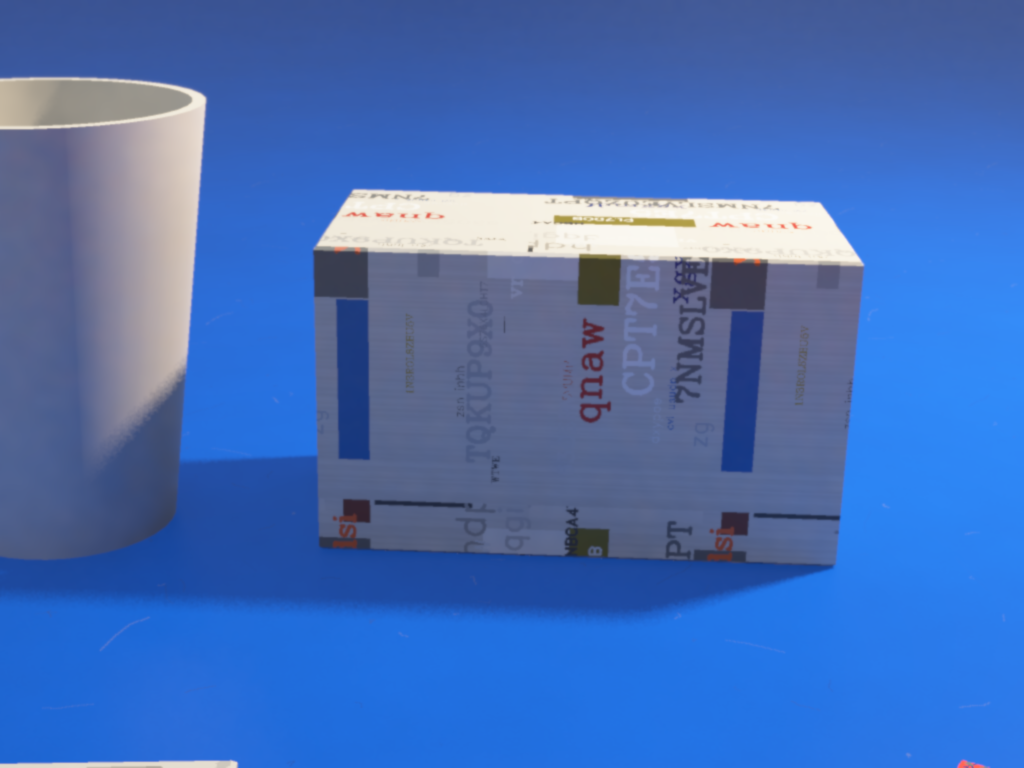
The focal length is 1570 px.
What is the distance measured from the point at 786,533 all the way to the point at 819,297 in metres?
0.059

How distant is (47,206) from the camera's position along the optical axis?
0.342 metres

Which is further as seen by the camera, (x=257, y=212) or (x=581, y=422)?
(x=257, y=212)

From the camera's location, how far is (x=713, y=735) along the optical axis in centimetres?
30.8

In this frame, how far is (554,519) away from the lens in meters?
0.381

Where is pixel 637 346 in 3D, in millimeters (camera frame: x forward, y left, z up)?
(366, -29, 9)

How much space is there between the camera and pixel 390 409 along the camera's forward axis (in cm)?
37.4

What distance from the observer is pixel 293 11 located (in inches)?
65.23

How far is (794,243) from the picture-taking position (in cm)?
37.4

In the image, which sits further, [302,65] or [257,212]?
[302,65]

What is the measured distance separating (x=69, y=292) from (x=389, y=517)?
0.092m

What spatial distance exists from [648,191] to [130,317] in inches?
18.83

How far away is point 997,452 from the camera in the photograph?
460mm

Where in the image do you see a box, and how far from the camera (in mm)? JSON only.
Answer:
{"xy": [584, 376], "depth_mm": 369}

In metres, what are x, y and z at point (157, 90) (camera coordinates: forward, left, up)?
(0.397, 0.089, 0.074)

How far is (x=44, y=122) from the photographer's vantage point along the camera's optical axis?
0.406 metres

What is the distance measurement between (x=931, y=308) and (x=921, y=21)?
1179mm

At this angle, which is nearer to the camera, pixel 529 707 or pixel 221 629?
pixel 529 707
